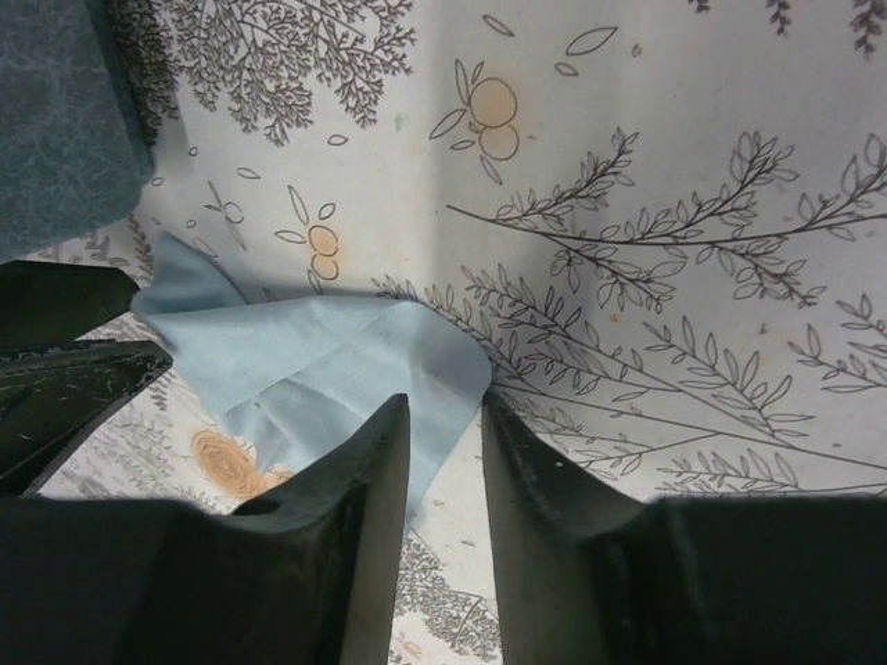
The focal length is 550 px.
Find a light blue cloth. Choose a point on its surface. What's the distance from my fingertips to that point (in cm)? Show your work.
Where the fingertips would meet: pixel (442, 409), depth ≈ 14.9 cm
Light blue cloth: pixel (291, 374), depth ≈ 17.2 cm
Forward = object depth − fingertip depth = 17.2 − 14.9 = 2.3 cm
Right of the fingertips ≈ -4.8 cm
Down from the fingertips ≈ -0.8 cm
Distance = √(forward² + right² + down²) = √(2.3² + (-4.8)² + (-0.8)²) = 5.4 cm
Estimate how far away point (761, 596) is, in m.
0.03
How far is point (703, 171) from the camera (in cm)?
10.1
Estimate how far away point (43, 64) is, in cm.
11.4
